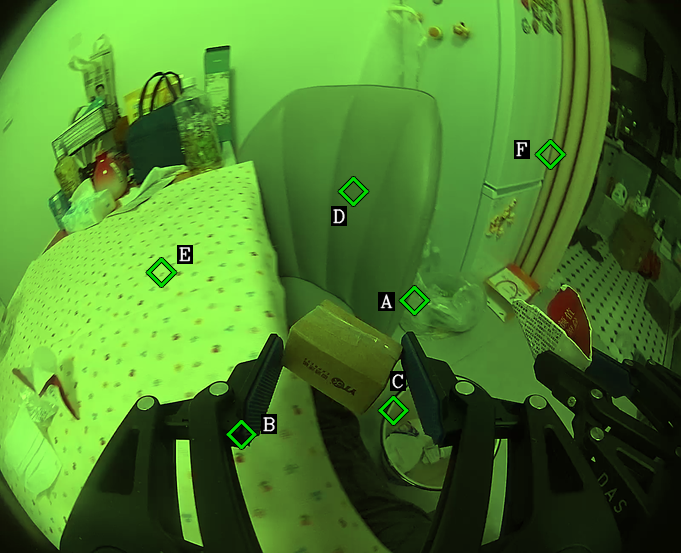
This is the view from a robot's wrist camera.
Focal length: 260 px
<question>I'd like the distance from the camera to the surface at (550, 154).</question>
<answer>Its depth is about 775mm.</answer>
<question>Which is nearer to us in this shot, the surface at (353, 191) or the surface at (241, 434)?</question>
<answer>I'd say the surface at (241, 434).</answer>
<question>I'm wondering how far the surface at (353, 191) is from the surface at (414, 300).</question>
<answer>Close to 595mm.</answer>
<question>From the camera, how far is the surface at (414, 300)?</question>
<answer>949mm.</answer>
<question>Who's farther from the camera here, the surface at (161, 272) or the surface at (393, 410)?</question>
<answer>The surface at (393, 410).</answer>
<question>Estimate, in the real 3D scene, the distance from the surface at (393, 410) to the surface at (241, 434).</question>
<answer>It comes to 476mm.</answer>
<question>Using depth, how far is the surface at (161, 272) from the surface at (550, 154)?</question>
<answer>About 1345mm apart.</answer>
